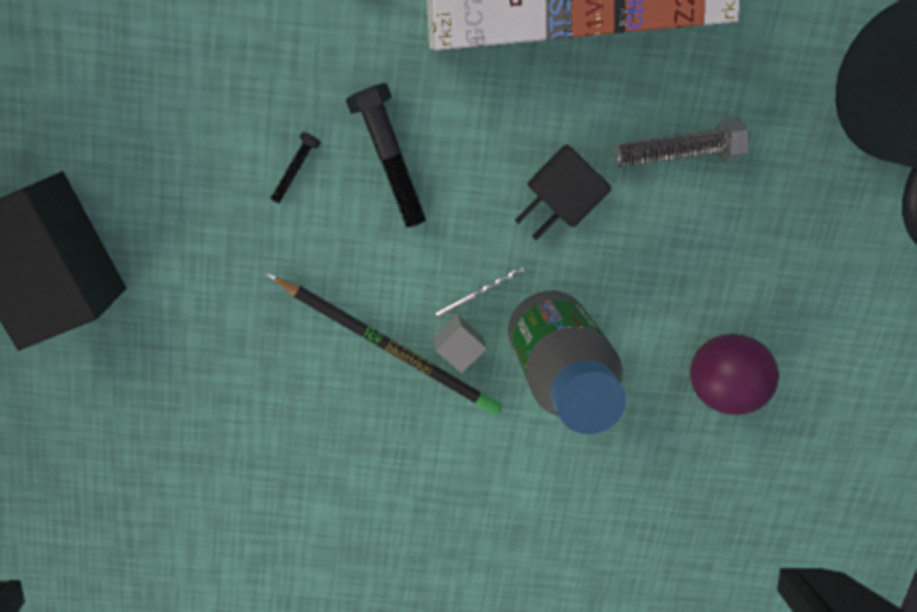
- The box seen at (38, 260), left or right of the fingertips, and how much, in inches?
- left by 6.4 inches
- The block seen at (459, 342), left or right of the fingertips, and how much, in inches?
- right by 1.5 inches
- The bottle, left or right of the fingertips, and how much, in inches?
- right by 3.2 inches
